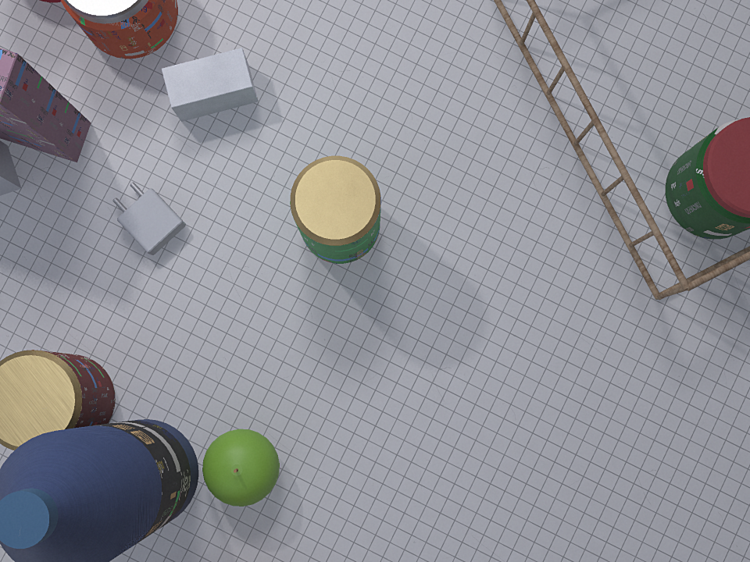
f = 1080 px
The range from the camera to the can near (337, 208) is 77.6 cm.
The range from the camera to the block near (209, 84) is 86.3 cm.
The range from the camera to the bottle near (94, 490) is 61.8 cm.
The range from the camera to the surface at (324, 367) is 88.7 cm.
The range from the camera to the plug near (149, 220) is 87.7 cm.
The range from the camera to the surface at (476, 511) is 87.6 cm.
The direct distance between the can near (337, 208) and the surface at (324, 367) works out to 16.6 cm.
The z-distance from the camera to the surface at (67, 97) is 90.9 cm.
